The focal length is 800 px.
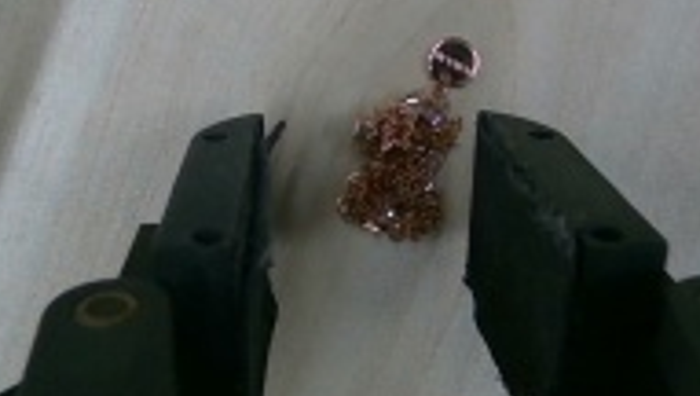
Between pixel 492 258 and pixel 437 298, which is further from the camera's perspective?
pixel 437 298

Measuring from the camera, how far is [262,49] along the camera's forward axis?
0.114 m

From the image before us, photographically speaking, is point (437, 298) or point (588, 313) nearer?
point (588, 313)

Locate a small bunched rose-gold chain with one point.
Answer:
[397, 166]

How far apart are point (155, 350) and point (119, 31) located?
0.207ft

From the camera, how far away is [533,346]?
8.1cm

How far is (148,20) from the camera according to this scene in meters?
0.112

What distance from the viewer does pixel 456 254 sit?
0.123 metres

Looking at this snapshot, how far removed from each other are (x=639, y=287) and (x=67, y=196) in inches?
3.24

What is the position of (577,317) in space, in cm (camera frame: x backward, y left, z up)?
(-7.3, -2.0, -1.0)

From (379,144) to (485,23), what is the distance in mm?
23

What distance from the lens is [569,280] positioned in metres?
0.073

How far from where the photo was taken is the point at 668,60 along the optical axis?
0.117 m

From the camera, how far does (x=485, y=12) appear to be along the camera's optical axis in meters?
0.114

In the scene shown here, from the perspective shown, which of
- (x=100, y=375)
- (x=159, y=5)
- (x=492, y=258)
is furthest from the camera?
(x=159, y=5)

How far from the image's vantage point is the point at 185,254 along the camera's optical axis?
71 millimetres

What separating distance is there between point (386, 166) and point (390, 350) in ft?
0.096

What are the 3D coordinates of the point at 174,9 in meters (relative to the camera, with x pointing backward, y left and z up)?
(-0.112, 0.026, 0.027)
